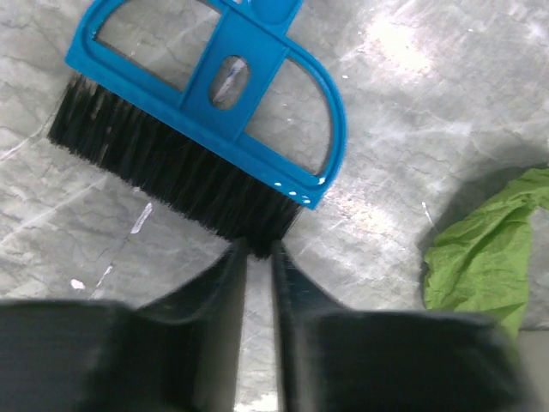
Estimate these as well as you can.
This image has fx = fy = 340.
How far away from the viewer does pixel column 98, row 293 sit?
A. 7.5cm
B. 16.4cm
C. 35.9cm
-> B
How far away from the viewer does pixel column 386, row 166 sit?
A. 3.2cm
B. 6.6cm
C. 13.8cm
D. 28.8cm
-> C
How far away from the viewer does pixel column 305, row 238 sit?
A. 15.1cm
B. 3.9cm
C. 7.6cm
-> A
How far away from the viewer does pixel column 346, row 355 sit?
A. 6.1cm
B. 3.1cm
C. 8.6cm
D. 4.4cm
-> B
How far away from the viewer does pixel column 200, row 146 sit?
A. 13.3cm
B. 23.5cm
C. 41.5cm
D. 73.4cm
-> A
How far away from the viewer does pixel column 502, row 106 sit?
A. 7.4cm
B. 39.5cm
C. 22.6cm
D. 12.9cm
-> D
